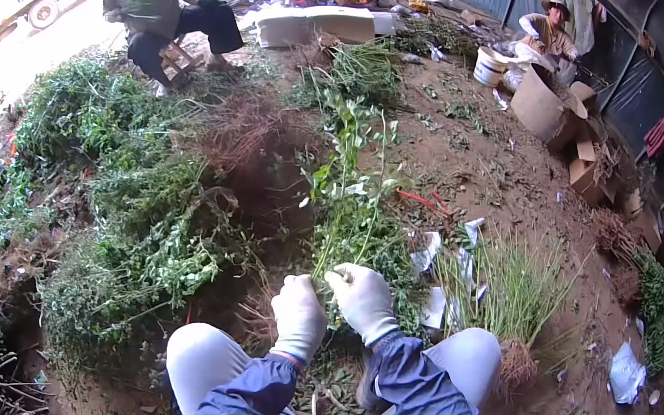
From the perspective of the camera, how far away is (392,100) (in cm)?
164.2

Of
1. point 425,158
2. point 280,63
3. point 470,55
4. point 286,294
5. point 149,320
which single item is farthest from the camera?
point 470,55

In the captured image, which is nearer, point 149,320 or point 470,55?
point 149,320

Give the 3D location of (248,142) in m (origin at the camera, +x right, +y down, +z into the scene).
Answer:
(-0.273, -0.222, 0.931)

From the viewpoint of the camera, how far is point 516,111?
205.9 centimetres

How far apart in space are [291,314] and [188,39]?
8.152 feet

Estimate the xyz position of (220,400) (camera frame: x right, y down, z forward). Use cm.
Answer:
(-15.5, 28.7, 33.9)

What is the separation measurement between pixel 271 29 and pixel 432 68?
4.268 feet

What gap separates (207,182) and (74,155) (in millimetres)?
1016

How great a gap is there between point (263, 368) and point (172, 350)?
0.18 m

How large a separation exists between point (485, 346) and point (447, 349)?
0.09 m

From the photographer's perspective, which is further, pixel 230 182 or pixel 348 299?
pixel 230 182

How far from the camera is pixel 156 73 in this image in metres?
1.26

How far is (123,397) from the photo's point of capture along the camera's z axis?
650 mm

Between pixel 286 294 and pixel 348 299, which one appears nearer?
pixel 348 299

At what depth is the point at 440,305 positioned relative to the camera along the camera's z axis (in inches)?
38.98

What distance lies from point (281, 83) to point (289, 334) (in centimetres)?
156.2

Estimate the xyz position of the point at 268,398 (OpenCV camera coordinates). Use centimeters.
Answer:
(-8.4, 28.4, 35.8)

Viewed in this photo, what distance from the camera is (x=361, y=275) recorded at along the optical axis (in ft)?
1.47

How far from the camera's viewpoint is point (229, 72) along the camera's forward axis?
5.240 ft

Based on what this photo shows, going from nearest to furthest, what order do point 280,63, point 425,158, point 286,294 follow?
point 286,294, point 425,158, point 280,63

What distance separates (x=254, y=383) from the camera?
13.99 inches

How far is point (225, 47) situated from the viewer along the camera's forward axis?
152.7 centimetres
